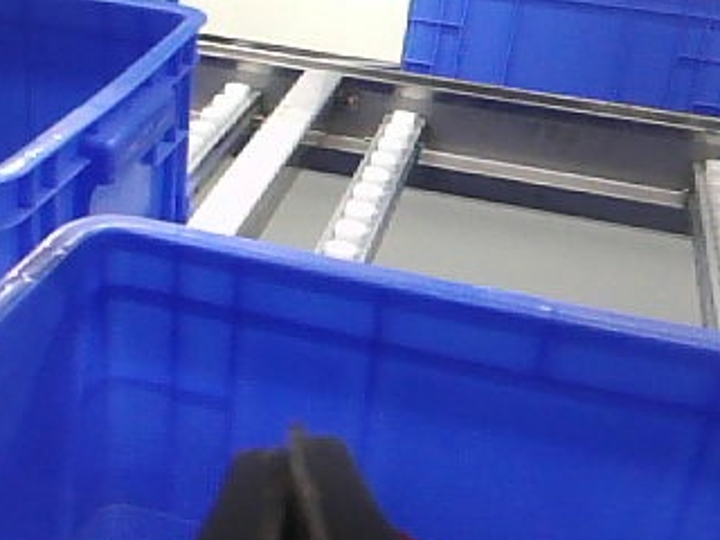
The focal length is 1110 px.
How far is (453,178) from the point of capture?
1134mm

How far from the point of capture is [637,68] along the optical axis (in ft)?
4.781

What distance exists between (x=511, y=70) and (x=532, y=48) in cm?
3.8

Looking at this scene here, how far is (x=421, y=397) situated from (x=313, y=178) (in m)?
0.628

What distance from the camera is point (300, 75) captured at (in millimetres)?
1137

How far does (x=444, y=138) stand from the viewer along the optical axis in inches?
44.83

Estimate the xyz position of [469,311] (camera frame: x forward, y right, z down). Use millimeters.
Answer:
(466, 45, 17)

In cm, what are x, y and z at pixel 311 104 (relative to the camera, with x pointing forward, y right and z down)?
(106.8, -4.7, -16.0)

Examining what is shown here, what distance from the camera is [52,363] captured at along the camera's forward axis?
47.1 cm

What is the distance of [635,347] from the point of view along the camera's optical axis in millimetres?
459

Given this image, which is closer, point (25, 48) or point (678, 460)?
point (678, 460)

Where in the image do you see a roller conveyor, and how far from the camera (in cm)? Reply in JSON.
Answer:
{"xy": [547, 194], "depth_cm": 112.4}

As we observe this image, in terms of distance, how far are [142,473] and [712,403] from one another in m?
0.265

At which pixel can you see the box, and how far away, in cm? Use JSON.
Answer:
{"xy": [232, 273], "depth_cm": 48.3}

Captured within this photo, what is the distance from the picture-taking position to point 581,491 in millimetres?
496

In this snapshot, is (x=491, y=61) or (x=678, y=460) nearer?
(x=678, y=460)

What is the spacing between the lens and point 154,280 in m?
0.493

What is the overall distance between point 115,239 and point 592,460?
0.747 feet

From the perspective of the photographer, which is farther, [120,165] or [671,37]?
[671,37]
